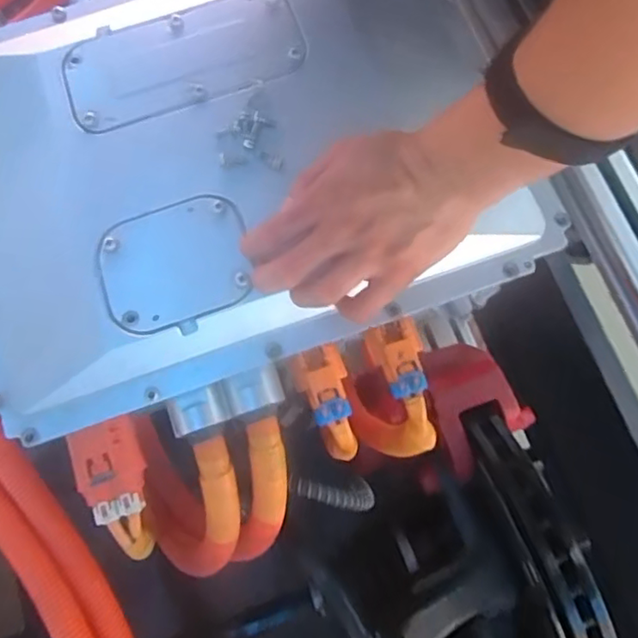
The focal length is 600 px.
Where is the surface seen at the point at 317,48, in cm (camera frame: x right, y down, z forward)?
(-0.1, -18.8, 39.3)

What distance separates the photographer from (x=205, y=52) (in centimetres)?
39.3

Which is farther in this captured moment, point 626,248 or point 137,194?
point 626,248

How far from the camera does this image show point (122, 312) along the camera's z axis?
370 millimetres

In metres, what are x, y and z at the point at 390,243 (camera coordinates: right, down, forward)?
(0.040, -0.046, 0.347)

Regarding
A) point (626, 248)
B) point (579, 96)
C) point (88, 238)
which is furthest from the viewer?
point (626, 248)

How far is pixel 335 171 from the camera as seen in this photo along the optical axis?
34.9 cm

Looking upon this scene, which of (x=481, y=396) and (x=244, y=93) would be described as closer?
(x=244, y=93)

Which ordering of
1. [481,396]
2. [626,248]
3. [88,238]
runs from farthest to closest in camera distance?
[481,396] > [626,248] > [88,238]

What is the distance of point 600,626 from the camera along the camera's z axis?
0.48m

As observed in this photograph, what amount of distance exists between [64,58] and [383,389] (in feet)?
1.20

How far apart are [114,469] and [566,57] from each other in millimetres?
338

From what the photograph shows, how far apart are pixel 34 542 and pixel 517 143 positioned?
39.8 cm

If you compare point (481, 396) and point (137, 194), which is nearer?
point (137, 194)

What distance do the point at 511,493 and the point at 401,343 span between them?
16.7 centimetres

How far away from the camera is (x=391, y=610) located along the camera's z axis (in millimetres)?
491

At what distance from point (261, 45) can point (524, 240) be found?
0.724 feet

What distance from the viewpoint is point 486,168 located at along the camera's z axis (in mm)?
314

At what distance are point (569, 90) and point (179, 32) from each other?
0.918 feet

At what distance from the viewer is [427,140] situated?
13.22 inches

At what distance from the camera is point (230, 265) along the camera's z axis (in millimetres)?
372

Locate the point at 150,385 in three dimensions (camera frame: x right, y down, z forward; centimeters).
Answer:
(-10.6, 3.8, 38.1)

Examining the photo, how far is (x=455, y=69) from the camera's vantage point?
0.40 meters
